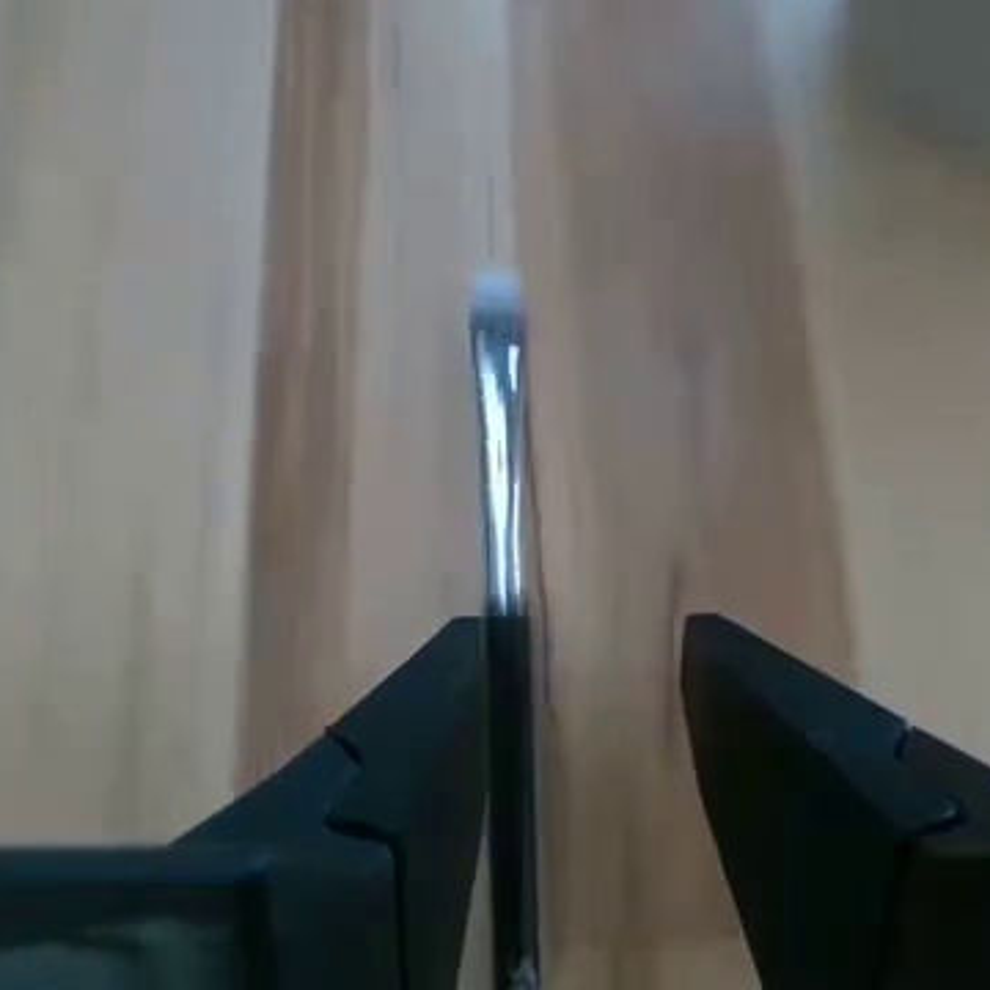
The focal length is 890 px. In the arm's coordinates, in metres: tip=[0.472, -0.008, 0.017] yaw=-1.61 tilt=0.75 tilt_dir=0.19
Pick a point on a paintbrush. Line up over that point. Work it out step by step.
Paintbrush: pixel (499, 523)
Where the gripper would land: (613, 668)
Gap right in the image ≈ -0.016 m
Gap up in the image ≈ 0.022 m
Image right, in the arm's axes = (cos(yaw), sin(yaw)) = (cos(-1.61), sin(-1.61)) = (-0.039, -0.999)
Image up, in the arm's axes = (-sin(yaw), cos(yaw)) = (0.999, -0.039)
Move = gap right × image right + gap up × image up = -0.016 × (-0.039, -0.999) + 0.022 × (0.999, -0.039) = (0.023, 0.015) m
Target = tip + move = (0.472, -0.008) + (0.023, 0.015) = (0.495, 0.007) m
Distance to move = √(0.023² + 0.015²) = 0.027 m
Lined up to begin with (within 0.02 m)? 0.027 ≥ 0.02, so no
